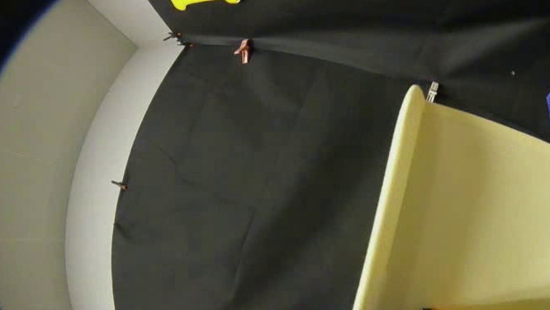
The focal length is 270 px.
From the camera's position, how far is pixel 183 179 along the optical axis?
0.943 m

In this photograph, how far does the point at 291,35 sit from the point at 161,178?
755 millimetres

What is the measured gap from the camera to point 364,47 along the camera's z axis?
0.824 meters

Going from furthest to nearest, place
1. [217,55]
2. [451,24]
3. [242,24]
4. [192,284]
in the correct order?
[217,55] → [242,24] → [192,284] → [451,24]

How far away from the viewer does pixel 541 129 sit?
0.570 metres

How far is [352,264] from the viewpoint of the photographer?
680 millimetres

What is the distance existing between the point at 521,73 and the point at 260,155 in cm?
87.9

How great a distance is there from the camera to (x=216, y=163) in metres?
0.921

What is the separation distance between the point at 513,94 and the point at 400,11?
461 millimetres

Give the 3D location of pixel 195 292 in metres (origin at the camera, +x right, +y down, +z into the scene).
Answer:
(-0.315, 0.501, 0.800)

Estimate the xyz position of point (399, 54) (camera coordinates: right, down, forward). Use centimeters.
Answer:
(36.7, -39.6, 77.3)

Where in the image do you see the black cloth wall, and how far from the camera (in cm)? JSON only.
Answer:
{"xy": [262, 167], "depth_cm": 86.2}

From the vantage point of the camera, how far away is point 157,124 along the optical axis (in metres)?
1.086

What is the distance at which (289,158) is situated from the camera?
2.767ft

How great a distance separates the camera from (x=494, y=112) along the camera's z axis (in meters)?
0.658

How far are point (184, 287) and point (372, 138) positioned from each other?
85.2 centimetres

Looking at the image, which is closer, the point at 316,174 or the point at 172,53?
the point at 316,174

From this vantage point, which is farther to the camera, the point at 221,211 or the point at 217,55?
the point at 217,55

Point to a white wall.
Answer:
[39, 167]
